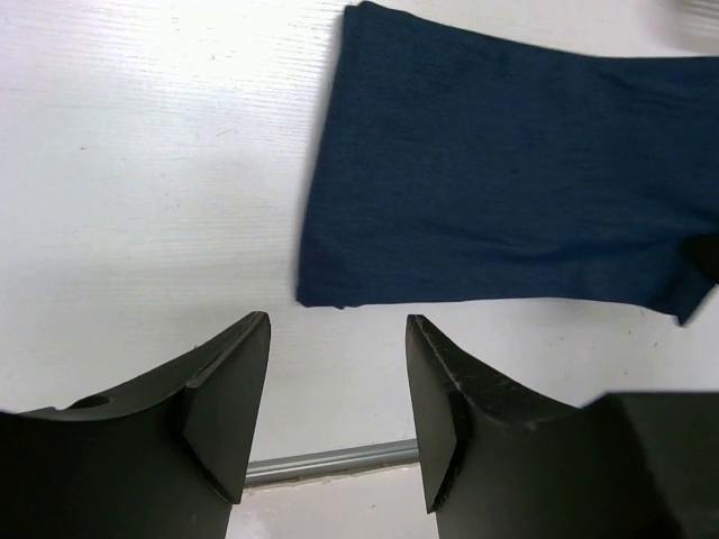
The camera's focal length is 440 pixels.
### Which side would I find the trousers at pixel (506, 192) on relative to my fingers, left or right?
right

### Forward gap along the approach axis between gripper tips and the trousers at pixel (506, 192), in cm? Number only.
23.8

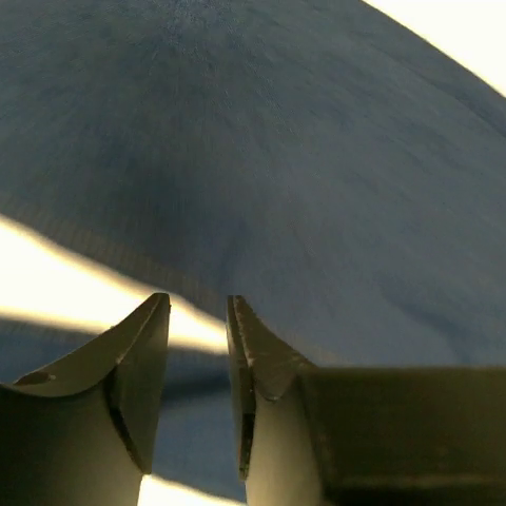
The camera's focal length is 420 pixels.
### Which side would I find the denim at pixel (304, 191) on relative to my fingers, left or right?
right

### Forward gap along the approach axis between gripper tips and the denim at pixel (304, 191), in cm? Number only.
7.3

